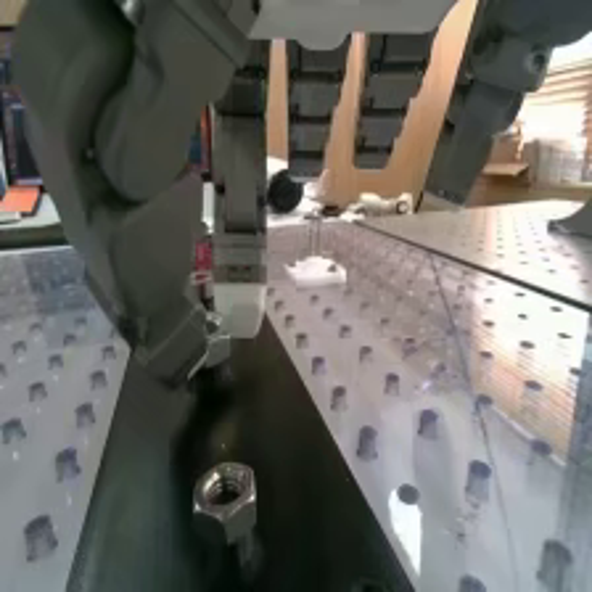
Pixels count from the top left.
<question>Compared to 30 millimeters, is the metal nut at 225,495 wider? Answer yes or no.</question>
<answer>No</answer>
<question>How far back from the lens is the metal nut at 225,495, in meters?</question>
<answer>Somewhere near 0.080 meters.</answer>
